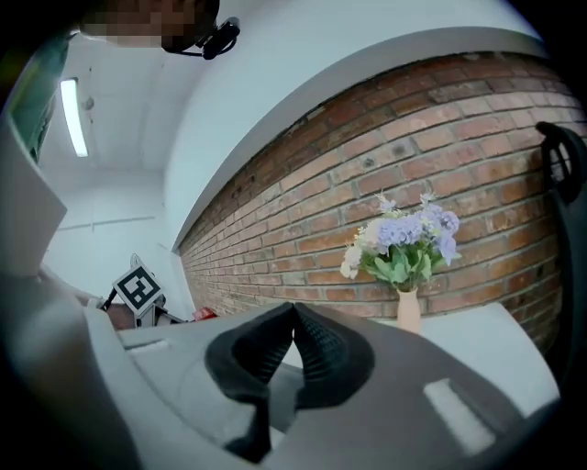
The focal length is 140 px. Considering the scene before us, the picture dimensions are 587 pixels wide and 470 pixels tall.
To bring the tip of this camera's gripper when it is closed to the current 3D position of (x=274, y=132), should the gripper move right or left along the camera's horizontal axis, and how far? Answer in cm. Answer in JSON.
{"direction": "left", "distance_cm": 6.2}

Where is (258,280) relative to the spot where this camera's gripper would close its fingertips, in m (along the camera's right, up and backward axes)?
(-0.175, -0.181, -0.553)

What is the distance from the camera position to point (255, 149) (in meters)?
0.476

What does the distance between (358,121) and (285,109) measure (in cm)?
21.2

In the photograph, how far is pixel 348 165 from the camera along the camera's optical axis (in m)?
0.354

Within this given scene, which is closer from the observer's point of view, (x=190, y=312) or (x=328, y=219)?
(x=328, y=219)

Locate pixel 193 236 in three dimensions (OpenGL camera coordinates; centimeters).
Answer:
(-110.6, -3.1, -131.3)

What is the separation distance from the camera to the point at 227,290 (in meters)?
0.911

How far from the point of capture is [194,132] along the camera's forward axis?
0.699 metres

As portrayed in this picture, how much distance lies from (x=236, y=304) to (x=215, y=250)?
16.44 inches

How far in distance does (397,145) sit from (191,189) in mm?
1073

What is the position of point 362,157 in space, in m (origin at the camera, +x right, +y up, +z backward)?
(0.185, 0.207, -0.326)

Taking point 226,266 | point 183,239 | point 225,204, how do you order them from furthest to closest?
point 183,239
point 226,266
point 225,204

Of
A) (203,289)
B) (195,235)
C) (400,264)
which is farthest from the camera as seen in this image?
(203,289)

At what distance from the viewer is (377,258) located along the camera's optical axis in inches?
10.55

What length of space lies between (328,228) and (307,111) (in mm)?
377

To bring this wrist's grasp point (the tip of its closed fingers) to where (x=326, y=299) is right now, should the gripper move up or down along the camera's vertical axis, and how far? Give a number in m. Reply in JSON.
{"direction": "down", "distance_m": 0.173}

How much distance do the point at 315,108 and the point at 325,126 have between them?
0.083 m

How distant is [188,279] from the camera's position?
1.885 metres

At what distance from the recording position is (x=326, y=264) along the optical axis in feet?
1.409

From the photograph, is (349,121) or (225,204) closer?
(349,121)

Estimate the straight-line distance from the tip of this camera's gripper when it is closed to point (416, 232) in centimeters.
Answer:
20.2

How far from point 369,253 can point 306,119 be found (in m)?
0.473

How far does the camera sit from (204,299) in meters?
1.402

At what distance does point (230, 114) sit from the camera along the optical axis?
0.423 meters

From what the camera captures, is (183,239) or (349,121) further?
(183,239)

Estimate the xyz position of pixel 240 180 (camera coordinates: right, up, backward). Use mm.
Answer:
(-274, 271, -655)
